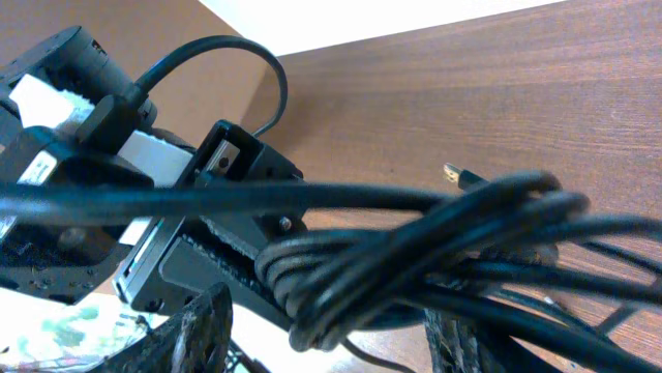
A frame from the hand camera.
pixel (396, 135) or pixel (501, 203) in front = pixel (501, 203)
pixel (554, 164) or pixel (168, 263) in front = pixel (168, 263)
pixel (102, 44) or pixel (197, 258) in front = pixel (197, 258)
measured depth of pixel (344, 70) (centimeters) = 80.3
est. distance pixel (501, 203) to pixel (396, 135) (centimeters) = 56.0
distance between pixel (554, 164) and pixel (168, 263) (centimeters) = 46.4
